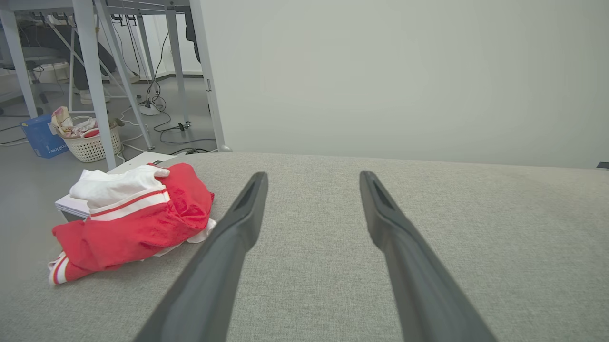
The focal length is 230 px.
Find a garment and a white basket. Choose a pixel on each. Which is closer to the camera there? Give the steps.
Garment: pixel (138, 226), depth ≈ 22.5 cm
White basket: pixel (85, 147), depth ≈ 110.4 cm
Comparison: 22.5 < 110.4
Answer: garment
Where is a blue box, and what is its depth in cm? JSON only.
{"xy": [47, 143], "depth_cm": 114.7}
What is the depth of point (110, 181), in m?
0.249
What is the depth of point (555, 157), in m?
0.635
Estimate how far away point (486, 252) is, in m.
0.259
